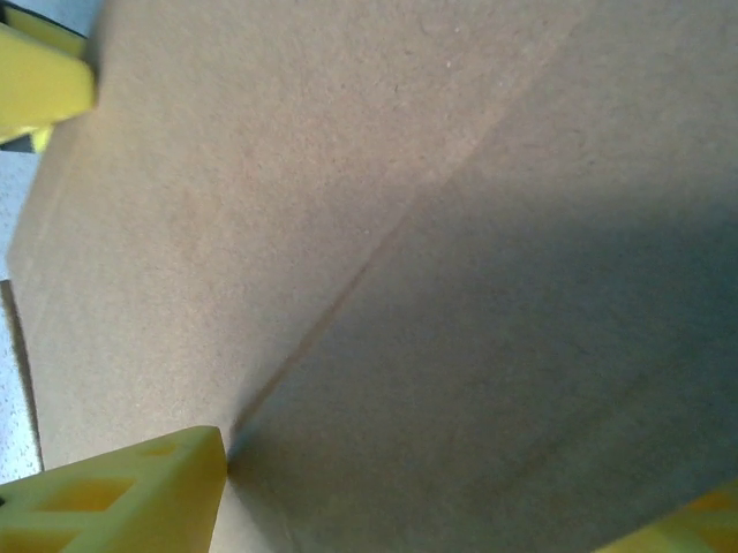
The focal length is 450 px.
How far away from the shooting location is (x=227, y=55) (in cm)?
10.4

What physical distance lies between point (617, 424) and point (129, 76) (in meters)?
0.150

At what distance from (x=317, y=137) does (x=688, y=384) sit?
71 mm

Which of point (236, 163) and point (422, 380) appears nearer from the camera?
point (422, 380)

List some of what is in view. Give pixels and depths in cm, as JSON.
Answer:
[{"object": "box", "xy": [265, 184], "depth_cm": 9.6}, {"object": "cardboard", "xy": [346, 173], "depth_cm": 8.3}]

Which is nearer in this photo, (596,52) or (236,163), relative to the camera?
(596,52)

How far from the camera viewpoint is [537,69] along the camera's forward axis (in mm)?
62

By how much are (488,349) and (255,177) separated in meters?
0.062

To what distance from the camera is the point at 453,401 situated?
7.1cm

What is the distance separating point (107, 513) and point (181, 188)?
0.260 ft

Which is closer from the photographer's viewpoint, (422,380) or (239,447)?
(422,380)

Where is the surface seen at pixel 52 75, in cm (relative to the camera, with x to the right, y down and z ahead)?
(-10.1, -6.5, 14.2)

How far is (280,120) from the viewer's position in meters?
0.093

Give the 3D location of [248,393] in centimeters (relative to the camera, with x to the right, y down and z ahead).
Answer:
(-2.7, 2.5, 9.9)

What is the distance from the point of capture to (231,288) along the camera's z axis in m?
0.102

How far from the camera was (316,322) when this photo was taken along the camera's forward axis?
0.087 m

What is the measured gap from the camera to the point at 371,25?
8.0 cm

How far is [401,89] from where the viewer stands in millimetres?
75
